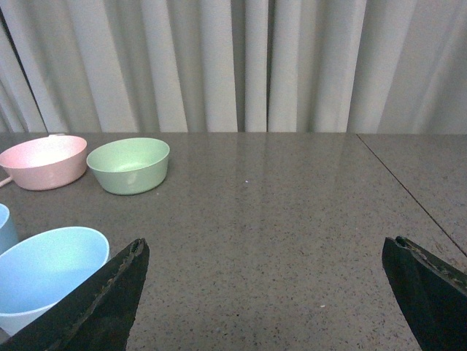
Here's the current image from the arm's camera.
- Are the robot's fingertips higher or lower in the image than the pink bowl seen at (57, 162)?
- lower
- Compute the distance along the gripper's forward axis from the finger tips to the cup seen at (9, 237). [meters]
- 0.105 m
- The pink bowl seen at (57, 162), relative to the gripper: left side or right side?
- left
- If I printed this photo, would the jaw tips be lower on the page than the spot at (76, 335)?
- no
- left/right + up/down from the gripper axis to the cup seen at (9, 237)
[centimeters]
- left 19.4 cm / down 9.1 cm
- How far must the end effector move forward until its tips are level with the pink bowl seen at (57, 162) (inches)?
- 11.4 in
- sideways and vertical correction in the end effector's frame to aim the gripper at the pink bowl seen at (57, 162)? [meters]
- left 0.259 m / down 0.115 m
